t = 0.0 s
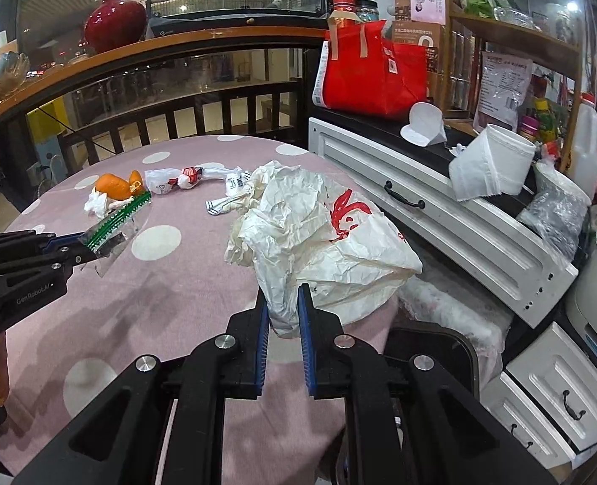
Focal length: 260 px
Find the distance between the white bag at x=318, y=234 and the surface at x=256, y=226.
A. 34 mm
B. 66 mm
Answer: A.
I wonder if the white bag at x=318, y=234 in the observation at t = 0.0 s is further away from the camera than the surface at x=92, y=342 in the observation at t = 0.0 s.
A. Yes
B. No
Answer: B.
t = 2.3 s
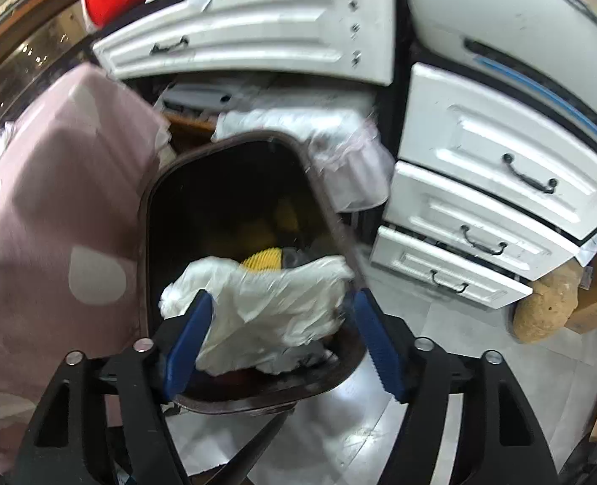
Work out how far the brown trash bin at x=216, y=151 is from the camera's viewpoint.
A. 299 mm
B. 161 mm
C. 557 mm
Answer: A.
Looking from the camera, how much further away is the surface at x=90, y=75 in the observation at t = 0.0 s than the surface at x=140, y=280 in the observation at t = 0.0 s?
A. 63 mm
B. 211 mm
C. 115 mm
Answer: C.
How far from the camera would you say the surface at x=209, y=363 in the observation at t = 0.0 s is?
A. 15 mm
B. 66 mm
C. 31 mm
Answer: B.
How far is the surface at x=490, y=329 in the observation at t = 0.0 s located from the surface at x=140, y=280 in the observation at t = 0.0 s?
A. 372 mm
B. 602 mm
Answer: B.
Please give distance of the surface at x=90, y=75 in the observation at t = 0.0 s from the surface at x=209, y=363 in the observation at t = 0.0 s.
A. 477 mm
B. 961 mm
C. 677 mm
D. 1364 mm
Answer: C.
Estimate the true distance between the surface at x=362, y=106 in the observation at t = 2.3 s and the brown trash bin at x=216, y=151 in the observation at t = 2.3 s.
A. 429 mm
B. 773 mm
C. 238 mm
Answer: C.
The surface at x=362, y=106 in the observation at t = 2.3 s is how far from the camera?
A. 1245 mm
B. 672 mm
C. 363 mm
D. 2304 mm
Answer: C.
